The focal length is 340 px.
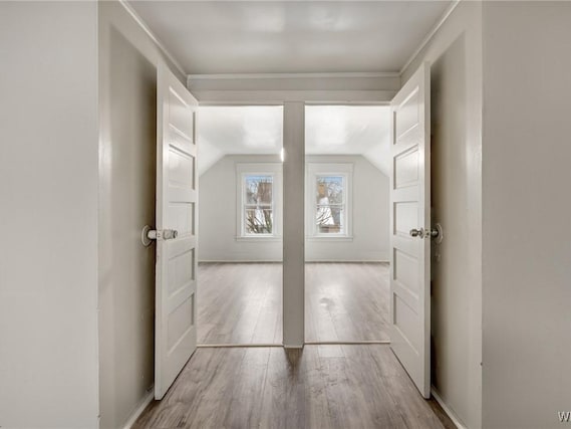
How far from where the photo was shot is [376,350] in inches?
104

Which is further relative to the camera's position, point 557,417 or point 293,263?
point 293,263

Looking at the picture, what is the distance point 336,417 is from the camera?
178 centimetres

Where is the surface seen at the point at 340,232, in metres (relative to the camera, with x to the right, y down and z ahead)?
(1.22, 0.40, 7.48)

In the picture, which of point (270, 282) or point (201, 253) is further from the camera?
point (201, 253)

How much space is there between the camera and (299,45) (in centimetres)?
224

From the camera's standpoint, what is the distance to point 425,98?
192 centimetres

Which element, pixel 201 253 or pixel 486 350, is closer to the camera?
pixel 486 350

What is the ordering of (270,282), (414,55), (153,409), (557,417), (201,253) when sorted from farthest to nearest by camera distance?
(201,253), (270,282), (414,55), (153,409), (557,417)

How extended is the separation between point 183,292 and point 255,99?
1573 mm

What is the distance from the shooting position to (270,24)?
1993 millimetres

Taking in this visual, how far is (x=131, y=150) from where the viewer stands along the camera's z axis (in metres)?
1.83

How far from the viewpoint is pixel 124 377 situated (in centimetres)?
174

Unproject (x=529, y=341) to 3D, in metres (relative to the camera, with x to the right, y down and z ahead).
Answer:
(1.05, 0.55, 1.44)

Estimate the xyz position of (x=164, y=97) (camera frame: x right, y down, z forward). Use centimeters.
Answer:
(-68, -65, 194)

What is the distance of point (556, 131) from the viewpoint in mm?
1425

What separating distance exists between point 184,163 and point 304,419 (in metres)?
1.70

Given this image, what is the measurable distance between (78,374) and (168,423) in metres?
0.55

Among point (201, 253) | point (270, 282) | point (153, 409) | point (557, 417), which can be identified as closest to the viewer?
point (557, 417)

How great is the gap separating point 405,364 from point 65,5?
2.69 meters

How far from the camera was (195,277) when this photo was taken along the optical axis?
2601 millimetres

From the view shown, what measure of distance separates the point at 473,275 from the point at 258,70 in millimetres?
2100

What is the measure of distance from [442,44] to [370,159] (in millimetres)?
5304
